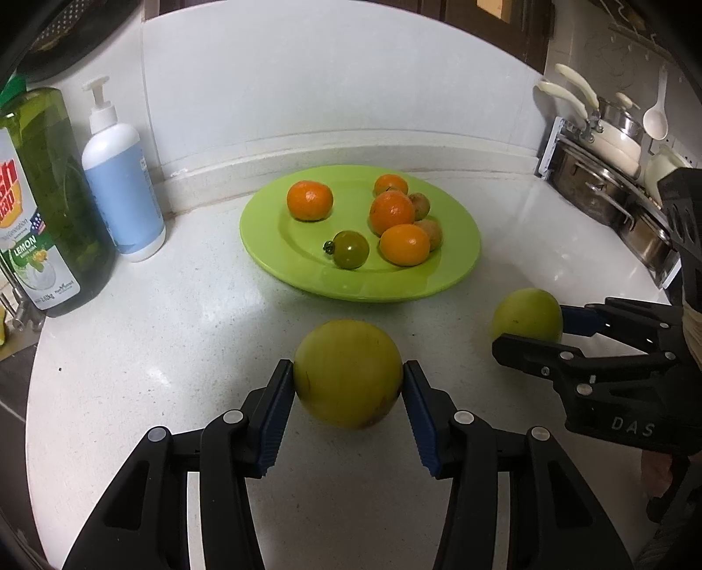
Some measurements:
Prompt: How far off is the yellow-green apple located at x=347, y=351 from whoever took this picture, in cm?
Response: Roughly 10.1 centimeters

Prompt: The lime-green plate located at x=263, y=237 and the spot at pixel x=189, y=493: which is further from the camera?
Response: The lime-green plate located at x=263, y=237

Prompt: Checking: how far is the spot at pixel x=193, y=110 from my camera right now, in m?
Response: Roughly 0.198 meters

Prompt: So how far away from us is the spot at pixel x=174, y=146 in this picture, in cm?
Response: Roughly 21.7 centimeters

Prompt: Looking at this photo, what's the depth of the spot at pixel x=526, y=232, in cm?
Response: Roughly 28.0 centimeters

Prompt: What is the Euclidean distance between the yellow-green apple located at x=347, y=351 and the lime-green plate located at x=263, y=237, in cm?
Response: Roughly 14.2 centimeters

